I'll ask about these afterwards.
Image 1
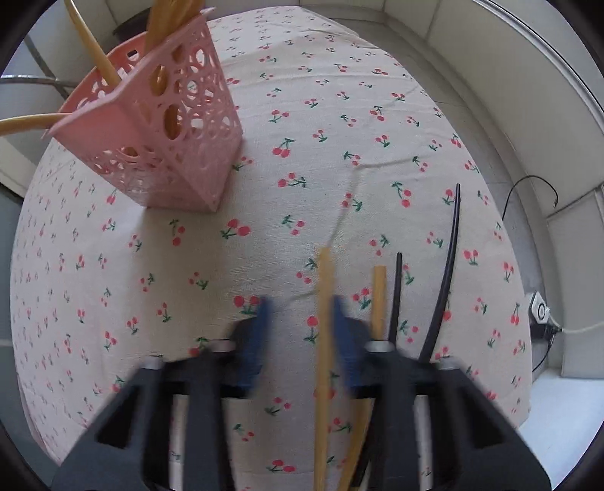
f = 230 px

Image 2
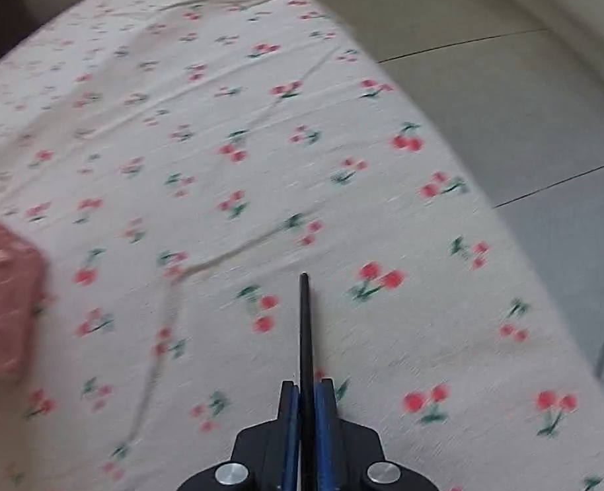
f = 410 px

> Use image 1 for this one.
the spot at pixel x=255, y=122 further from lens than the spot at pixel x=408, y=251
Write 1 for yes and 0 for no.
1
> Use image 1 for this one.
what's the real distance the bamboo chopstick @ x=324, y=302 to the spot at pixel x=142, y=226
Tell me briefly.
My estimate is 136 millimetres.
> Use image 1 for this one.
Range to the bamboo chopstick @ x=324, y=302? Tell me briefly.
125 millimetres or so.
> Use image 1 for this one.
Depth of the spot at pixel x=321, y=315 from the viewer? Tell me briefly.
Roughly 124 millimetres.
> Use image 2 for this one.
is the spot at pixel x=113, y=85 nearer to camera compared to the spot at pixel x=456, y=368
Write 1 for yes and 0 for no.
0
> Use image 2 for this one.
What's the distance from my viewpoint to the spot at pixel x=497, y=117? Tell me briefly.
It's 487 millimetres away.
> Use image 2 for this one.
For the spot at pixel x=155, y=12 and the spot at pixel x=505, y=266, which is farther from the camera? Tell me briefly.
Farther: the spot at pixel x=155, y=12
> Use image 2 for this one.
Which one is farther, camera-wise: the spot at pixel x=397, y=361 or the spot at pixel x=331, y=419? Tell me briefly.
That's the spot at pixel x=397, y=361.
